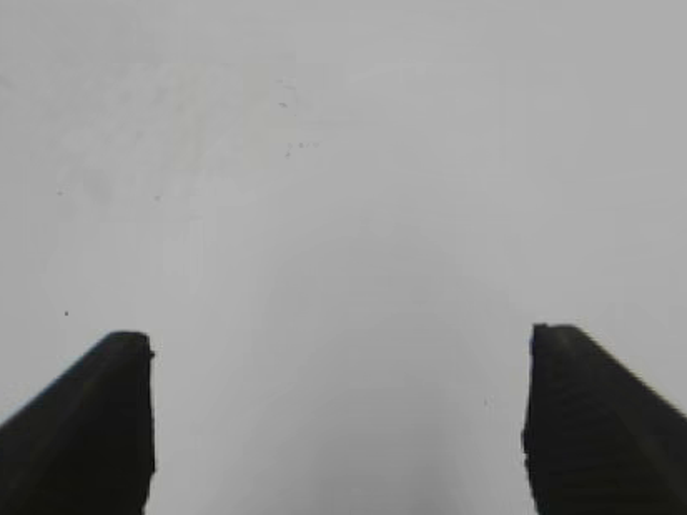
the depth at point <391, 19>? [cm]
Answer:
That's 52.8cm.
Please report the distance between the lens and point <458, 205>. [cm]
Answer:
That's 44.5cm.
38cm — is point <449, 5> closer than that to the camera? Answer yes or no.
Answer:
No.
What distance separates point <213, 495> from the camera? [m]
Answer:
Point <213, 495> sits about 0.346m away.
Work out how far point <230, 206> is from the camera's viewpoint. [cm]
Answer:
43.1cm.
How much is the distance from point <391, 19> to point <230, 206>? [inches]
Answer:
Best guess: 7.3in.
